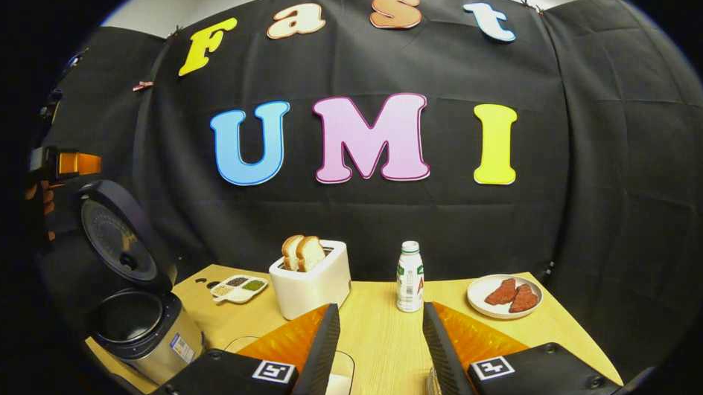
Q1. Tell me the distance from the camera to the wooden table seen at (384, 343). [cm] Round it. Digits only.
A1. 41

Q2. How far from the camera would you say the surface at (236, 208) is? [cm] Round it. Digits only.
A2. 83

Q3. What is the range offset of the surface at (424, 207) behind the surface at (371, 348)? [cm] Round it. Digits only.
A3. 34

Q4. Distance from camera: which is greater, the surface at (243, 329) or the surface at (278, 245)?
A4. surface at (278, 245)

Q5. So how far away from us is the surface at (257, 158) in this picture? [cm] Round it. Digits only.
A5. 80

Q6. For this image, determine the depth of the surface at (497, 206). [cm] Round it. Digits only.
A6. 71

